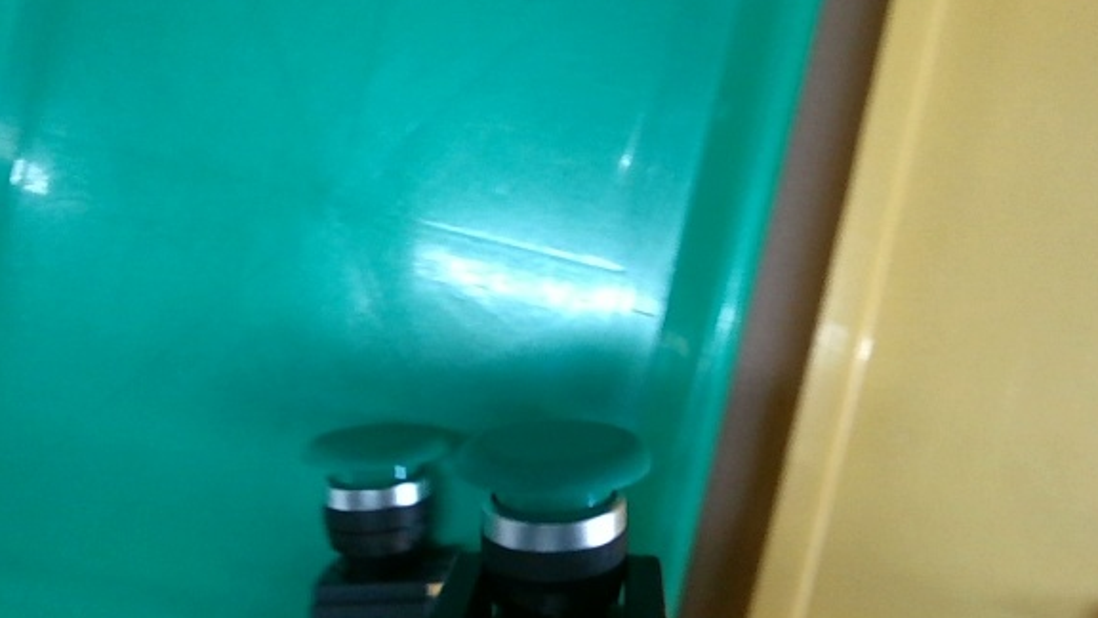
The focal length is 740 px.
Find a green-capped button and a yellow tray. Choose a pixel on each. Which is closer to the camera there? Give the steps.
Green-capped button: at (551, 468), depth ≈ 14.5 cm
Yellow tray: at (999, 477), depth ≈ 23.3 cm
Compare the depths: 14.5 < 23.3
Closer: green-capped button
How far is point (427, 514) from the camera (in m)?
0.21
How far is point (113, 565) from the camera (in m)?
0.22
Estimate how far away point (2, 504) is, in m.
0.22
